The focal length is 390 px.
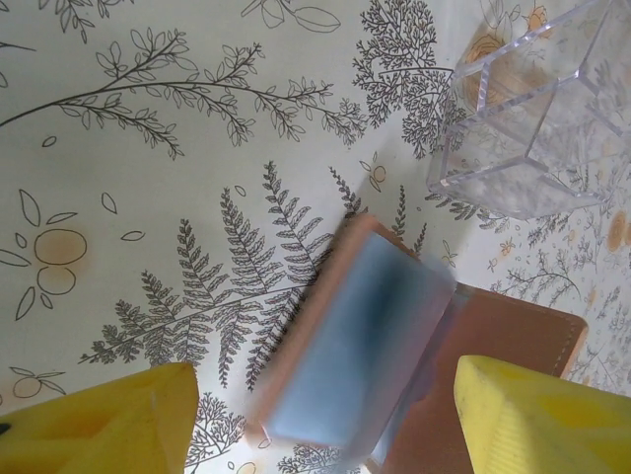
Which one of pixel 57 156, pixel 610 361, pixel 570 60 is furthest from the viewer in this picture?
pixel 610 361

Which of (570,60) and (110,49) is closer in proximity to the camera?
(110,49)

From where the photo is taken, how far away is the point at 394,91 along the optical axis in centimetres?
17.1

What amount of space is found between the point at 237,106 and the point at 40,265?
78mm

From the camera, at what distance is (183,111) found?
0.123 metres

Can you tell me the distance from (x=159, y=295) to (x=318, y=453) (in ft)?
0.392

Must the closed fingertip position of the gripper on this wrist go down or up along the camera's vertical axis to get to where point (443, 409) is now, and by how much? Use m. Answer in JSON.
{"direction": "down", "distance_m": 0.039}

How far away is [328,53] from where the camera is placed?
14.9 cm

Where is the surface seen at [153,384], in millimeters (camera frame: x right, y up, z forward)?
(-34, -30, 78)

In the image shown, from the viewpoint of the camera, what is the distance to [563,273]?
0.312 metres

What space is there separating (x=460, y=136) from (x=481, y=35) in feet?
0.176

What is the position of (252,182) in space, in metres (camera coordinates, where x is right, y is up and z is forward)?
(-0.024, 0.020, 0.141)

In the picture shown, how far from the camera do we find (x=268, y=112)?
13.9 cm

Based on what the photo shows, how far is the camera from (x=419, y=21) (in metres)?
0.171

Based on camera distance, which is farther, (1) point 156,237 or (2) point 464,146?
(2) point 464,146

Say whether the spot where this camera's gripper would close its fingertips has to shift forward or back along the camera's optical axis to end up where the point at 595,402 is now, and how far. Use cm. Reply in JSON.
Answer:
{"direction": "back", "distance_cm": 2.6}

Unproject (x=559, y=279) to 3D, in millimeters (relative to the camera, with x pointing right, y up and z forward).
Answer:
(196, -35, 311)

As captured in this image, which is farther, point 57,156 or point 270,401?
point 270,401

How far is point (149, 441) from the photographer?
0.231 ft

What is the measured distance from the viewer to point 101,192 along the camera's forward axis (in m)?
0.114

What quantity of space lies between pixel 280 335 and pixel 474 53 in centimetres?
17.1

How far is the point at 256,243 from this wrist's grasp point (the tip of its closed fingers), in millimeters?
68

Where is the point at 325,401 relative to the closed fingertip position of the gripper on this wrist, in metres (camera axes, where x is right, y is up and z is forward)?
(0.001, -0.040, 0.081)

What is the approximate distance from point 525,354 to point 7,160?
0.587 feet

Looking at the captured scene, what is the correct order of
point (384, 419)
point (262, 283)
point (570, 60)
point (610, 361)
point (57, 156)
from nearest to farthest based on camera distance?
point (57, 156) → point (262, 283) → point (384, 419) → point (570, 60) → point (610, 361)

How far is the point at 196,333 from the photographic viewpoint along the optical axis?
5.54 inches

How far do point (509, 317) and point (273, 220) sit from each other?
0.104 m
